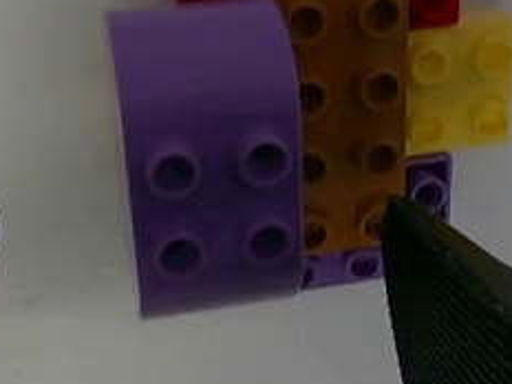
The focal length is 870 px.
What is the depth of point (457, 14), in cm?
19.1
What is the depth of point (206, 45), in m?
0.153
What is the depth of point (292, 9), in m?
0.174
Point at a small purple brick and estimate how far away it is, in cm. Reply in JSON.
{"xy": [429, 175], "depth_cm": 20.4}
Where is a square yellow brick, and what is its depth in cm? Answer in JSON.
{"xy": [457, 65], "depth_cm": 19.6}
